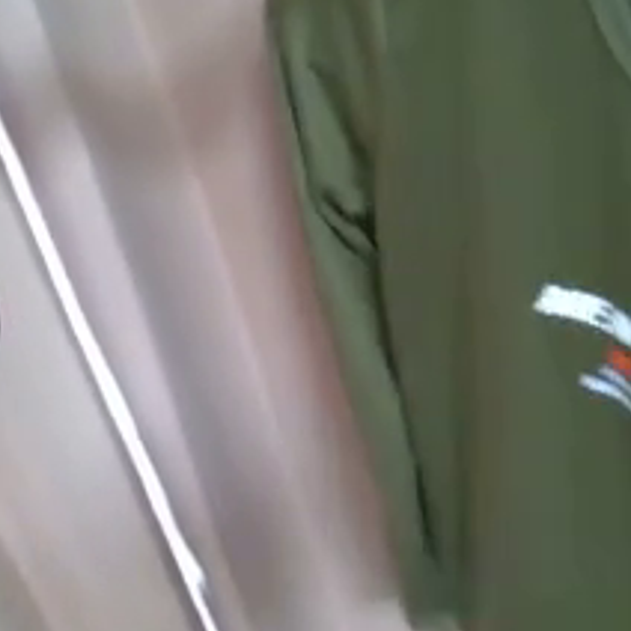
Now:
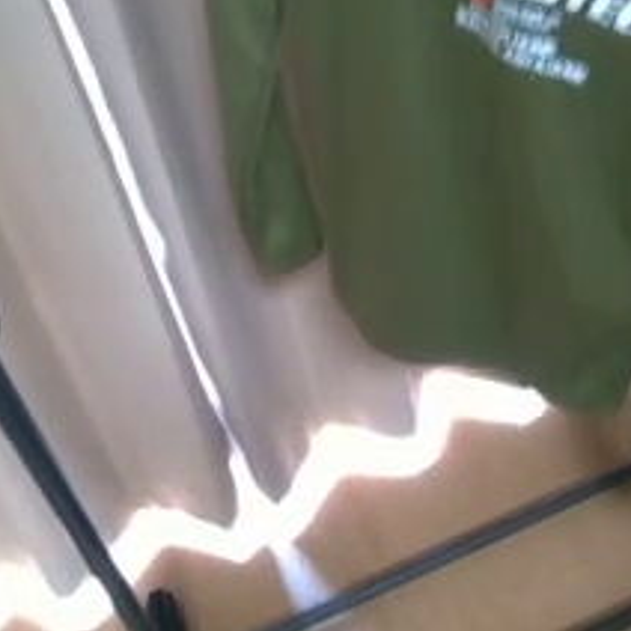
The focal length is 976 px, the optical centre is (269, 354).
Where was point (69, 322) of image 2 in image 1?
out of view
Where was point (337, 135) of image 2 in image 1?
[424, 496]
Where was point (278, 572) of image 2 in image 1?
out of view
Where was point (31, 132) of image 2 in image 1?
[54, 467]
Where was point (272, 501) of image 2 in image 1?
out of view
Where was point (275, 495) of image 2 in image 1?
out of view
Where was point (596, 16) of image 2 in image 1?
out of view
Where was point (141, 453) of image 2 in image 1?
out of view
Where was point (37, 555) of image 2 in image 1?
out of view
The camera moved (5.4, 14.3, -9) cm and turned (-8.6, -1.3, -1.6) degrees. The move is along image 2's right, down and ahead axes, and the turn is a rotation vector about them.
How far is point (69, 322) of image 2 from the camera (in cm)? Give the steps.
In image 1: out of view, so can't triangulate
Depth ≈ 88.2 cm
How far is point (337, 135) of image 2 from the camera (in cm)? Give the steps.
In image 1: (424, 496)
Lens distortion: small
Corrected for the turn = (424, 496) rotated by (8.6, 1.3, 1.6) degrees = (443, 353)
Parallax in y = 353 − 135 = 218 px
Pixels from centre = 353 − 354 = -1 px
Depth = (focal length × move down − pixels from centre × move ahead) / parallax = (976 × 14.3 − (-1) × (-9)) / 218 = (13956.8 − 9) / 218 = 13947.8 / 218 = 64.0 cm
